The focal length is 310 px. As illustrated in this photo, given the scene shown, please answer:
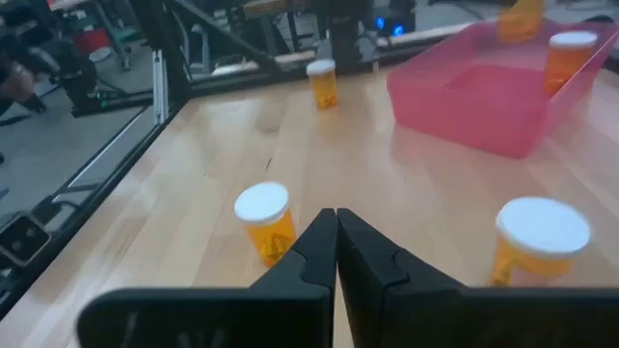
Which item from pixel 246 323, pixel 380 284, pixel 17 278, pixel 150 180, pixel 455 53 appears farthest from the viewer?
pixel 455 53

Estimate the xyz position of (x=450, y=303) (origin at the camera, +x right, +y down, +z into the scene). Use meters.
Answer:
(0.017, 0.016, 0.038)

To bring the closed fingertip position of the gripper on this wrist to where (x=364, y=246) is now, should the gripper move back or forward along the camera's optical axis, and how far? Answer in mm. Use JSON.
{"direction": "back", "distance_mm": 33}

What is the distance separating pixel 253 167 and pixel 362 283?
358 mm

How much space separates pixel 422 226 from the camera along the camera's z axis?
0.944ft

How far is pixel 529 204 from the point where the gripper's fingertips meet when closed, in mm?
164

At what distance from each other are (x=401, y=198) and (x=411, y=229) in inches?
1.71

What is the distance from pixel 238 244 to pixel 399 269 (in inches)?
10.49

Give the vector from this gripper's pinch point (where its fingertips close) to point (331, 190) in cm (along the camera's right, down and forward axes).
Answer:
(1.5, 0.1, 24.3)

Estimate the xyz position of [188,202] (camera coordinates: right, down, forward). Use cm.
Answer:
(-14.8, 3.5, 38.4)

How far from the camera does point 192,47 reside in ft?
2.16

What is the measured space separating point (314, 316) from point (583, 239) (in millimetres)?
211

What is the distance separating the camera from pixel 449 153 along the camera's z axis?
14.52 inches

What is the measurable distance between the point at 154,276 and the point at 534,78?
573mm

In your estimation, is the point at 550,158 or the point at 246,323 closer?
the point at 246,323

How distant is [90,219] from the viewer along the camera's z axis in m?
0.39

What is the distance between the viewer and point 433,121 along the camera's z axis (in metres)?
0.39

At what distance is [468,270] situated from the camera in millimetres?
244

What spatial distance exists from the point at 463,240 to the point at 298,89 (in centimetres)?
44.8

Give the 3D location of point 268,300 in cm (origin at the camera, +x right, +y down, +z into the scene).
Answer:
(-0.4, 1.4, 3.4)

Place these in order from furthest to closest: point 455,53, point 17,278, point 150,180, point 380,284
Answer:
point 455,53 > point 150,180 > point 17,278 > point 380,284

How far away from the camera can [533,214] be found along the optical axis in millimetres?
196

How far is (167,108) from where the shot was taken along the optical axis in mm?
630

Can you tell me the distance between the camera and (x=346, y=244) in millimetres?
85

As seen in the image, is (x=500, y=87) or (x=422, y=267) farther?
(x=500, y=87)

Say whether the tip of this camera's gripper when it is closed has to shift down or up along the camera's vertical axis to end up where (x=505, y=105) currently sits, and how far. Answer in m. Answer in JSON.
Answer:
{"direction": "up", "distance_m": 0.086}

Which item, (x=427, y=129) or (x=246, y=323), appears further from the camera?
(x=427, y=129)
